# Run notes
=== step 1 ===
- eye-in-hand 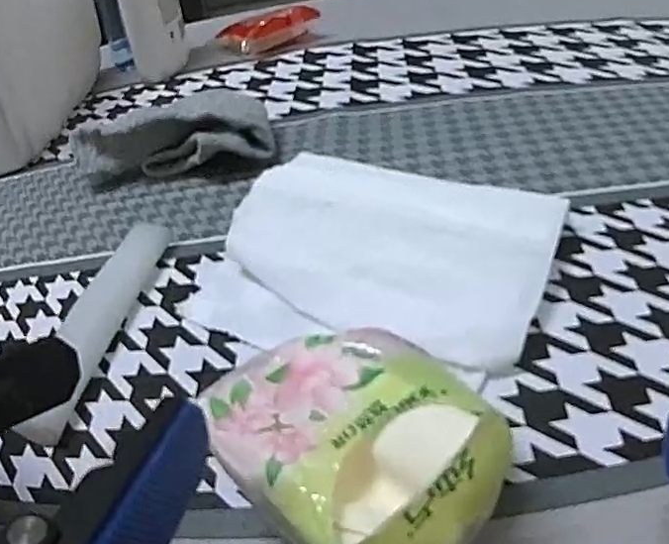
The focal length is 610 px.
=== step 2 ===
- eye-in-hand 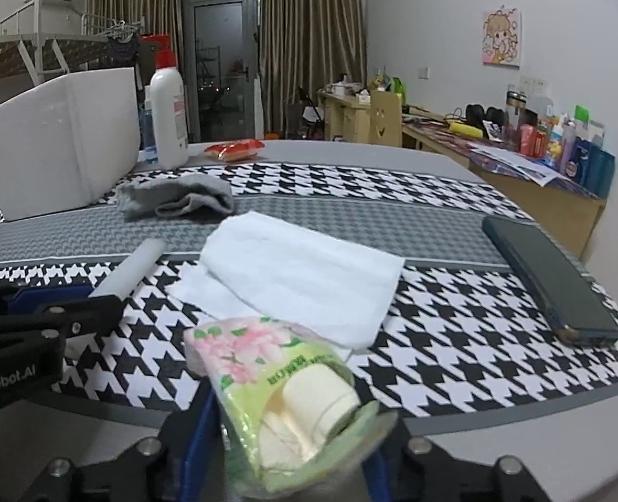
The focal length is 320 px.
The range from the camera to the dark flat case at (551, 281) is 8 in.
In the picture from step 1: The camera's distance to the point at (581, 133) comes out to 11 in.
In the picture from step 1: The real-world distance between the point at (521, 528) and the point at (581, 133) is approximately 8 in.
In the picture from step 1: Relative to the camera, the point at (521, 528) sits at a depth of 5 in.
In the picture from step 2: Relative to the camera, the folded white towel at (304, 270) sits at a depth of 7 in.
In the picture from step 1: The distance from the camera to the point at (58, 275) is 10 in.
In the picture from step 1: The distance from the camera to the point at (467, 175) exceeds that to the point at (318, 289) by 2 in.
